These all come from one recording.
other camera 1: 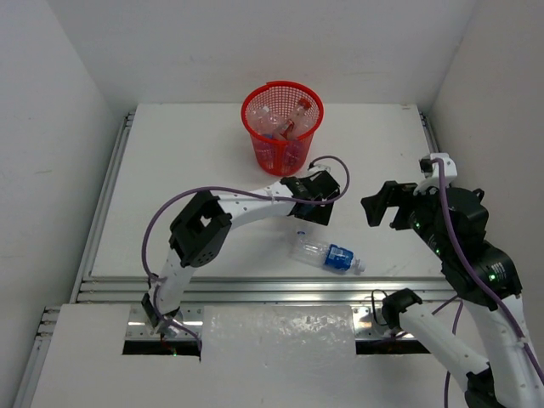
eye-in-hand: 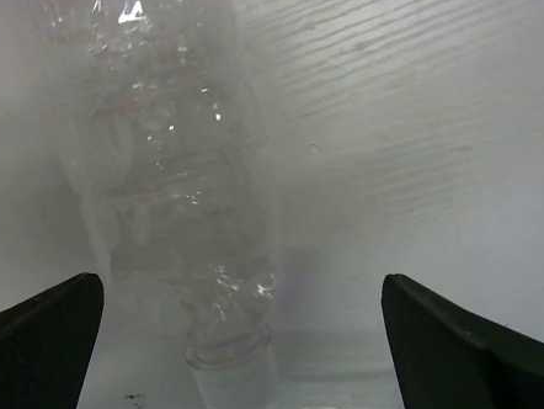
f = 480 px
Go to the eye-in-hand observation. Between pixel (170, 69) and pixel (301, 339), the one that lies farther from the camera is pixel (301, 339).
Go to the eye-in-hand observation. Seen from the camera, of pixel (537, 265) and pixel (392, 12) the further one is pixel (537, 265).
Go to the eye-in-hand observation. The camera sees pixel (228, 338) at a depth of 8 in.
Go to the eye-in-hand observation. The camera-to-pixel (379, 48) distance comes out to 7 in.
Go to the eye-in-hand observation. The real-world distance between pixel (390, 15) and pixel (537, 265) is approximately 5 in.
